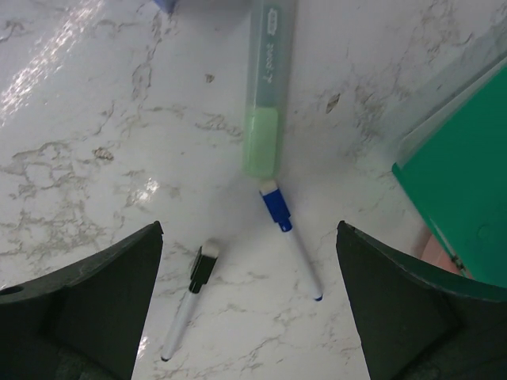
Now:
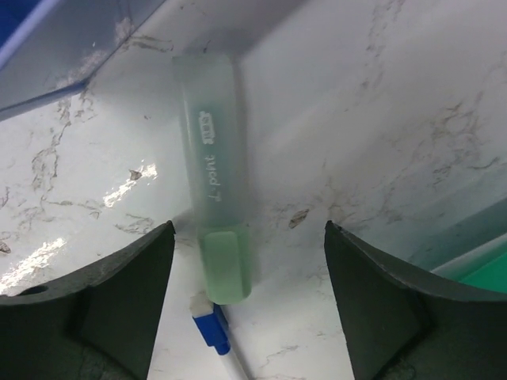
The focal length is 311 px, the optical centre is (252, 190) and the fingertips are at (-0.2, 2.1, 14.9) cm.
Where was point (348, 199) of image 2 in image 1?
[368, 81]
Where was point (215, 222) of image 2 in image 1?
[263, 101]
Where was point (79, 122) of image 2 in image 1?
[167, 38]
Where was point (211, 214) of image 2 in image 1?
[262, 94]
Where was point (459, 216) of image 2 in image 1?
[452, 88]
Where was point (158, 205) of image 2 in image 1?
[227, 102]
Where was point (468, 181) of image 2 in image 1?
[454, 56]
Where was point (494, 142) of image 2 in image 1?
[467, 21]
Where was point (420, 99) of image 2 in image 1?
out of view
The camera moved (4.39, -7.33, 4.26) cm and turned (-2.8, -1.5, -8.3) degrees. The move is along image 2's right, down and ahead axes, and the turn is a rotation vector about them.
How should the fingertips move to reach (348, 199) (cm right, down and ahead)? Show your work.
Match in image 1: (368, 81)
Lens distortion: small
Corrected for the turn = (368, 81) rotated by (2.8, 1.5, 8.3) degrees = (396, 82)
Disparity in y = 82 - 199 = -117 px
Pixels from centre = 82 - 190 = -108 px
Depth = (focal length * move down - pixels from centre * move ahead) / disparity = (311 * (-7.33) - (-108) * 4.26) / (-117) = (-2279.63 - (-460.08)) / (-117) = -1819.55 / (-117) = 15.6 cm
Right of the camera = (x - centre x) * depth / focal length = (348 - 252) * 15.6 / 311 = 4.8 cm
Down from the camera = (y - centre y) * depth / focal length = (199 - 190) * 15.6 / 311 = 0.5 cm
Offset = (right, down, depth) - fingertips = (4.8, 0.5, 15.6) - (-0.2, 2.1, 14.9) = (5.0, -1.6, 0.7) cm
Between the fingers? no
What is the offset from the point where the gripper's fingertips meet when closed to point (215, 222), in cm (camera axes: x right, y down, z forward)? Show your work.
Match in image 1: (263, 101)
Lens distortion: small
Corrected for the turn = (263, 101) rotated by (2.8, 1.5, 8.3) degrees = (285, 87)
Disparity in y = 87 - 222 = -135 px
Pixels from centre = 87 - 190 = -103 px
Depth = (focal length * move down - pixels from centre * move ahead) / disparity = (311 * (-7.33) - (-103) * 4.26) / (-135) = (-2279.63 - (-438.78)) / (-135) = -1840.85 / (-135) = 13.6 cm
Right of the camera = (x - centre x) * depth / focal length = (215 - 252) * 13.6 / 311 = -1.6 cm
Down from the camera = (y - centre y) * depth / focal length = (222 - 190) * 13.6 / 311 = 1.4 cm
Offset = (right, down, depth) - fingertips = (-1.6, 1.4, 13.6) - (-0.2, 2.1, 14.9) = (-1.4, -0.7, -1.3) cm
Between the fingers? maybe
